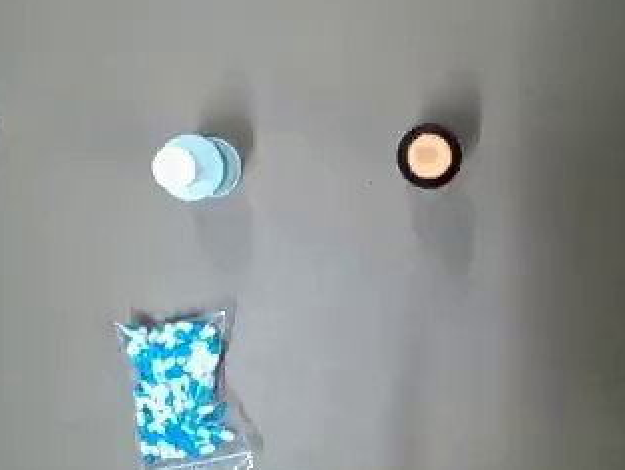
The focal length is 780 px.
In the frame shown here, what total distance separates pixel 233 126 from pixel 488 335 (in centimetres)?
26.0

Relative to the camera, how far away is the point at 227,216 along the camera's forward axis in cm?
62.6

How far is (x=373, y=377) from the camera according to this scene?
62.2cm

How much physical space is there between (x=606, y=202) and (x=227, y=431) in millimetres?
356

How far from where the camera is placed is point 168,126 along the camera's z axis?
0.626 m

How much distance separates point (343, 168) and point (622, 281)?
0.238 m

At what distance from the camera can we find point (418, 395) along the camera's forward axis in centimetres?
61.8

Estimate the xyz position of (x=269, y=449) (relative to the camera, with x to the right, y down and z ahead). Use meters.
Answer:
(-0.035, 0.178, 0.639)

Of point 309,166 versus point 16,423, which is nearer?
point 309,166

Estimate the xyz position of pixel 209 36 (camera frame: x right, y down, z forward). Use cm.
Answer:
(-7.7, -15.1, 61.5)

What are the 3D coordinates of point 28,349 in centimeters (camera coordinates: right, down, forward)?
(-23.1, 9.5, 65.9)

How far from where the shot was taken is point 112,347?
2.130ft

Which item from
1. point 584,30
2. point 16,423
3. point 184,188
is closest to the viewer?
point 184,188

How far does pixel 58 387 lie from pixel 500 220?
0.387 metres

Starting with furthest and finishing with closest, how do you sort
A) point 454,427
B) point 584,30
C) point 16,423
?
point 16,423 → point 454,427 → point 584,30

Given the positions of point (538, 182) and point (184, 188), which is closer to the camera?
point (184, 188)

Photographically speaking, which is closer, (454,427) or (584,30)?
(584,30)

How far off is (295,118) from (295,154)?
27 millimetres

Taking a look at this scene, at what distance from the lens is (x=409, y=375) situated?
0.618 m

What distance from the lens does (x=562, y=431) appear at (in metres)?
0.604

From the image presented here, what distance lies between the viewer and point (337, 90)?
1.985 ft

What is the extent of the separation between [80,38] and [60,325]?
0.747 ft

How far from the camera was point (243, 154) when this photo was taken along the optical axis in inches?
24.40
